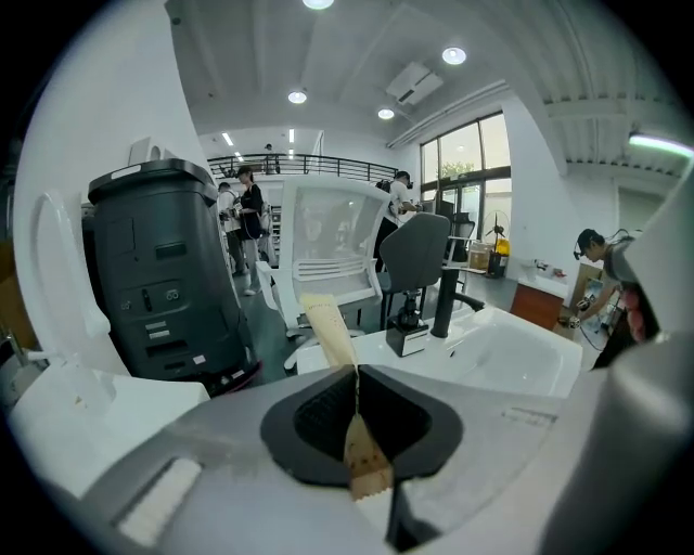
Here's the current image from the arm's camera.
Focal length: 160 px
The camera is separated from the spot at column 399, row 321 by 31.7 cm.
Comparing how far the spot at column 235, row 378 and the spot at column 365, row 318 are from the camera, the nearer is the spot at column 235, row 378.
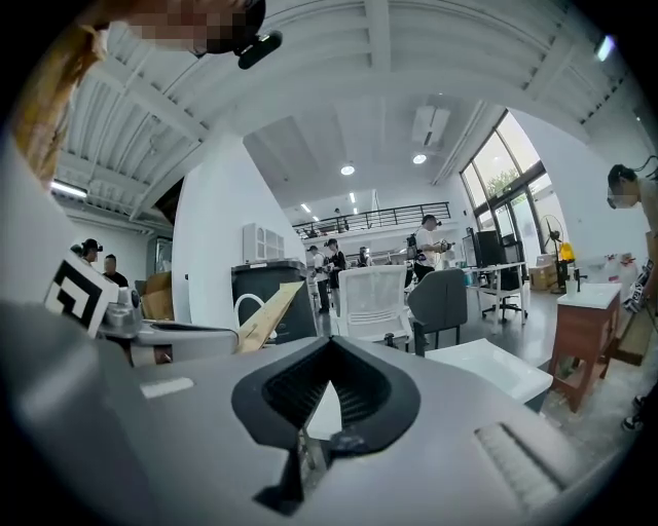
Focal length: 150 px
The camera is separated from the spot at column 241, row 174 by 242.1 cm.
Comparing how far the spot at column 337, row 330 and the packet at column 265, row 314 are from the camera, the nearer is the packet at column 265, row 314.
